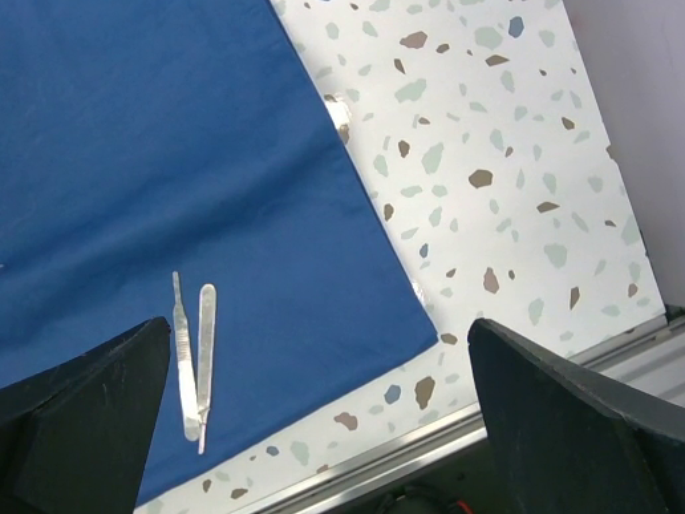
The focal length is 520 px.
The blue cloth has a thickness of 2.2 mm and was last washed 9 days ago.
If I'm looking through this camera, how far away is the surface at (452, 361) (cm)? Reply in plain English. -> The depth is 41.3 cm.
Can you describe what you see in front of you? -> A blue cloth is spread over a white surface speckled with grey, green and brown flecks, and two slim silvery tools lie on the cloth between my dark gripper fingers. A metal rail runs along the edge of the surface, with a plain pale panel at the upper right.
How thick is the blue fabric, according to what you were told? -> 2.2 mm
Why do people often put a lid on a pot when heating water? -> A lid keeps heat and steam in, so the water boils faster.
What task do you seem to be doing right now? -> I seem to be getting ready to pick up or sort slim metal instruments, though nothing is in my grip yet.
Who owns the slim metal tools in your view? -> I can't tell who owns them from what I see.
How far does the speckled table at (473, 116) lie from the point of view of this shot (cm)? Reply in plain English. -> Maybe 40.3 cm.
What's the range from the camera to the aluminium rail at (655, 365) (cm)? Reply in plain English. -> Somewhere near 43.9 cm.
